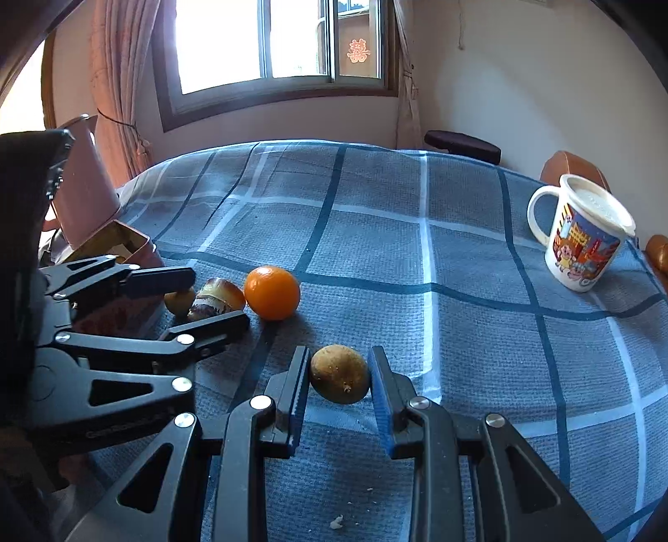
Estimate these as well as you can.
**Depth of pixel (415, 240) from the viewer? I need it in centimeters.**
23.0 cm

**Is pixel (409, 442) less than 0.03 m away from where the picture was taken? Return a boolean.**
false

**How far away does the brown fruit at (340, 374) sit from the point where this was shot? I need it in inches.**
4.0 in

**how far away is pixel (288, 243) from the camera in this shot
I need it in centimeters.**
23.4 cm

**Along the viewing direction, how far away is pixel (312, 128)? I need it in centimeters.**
134.1 cm

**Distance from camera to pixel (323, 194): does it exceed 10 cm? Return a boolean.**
true

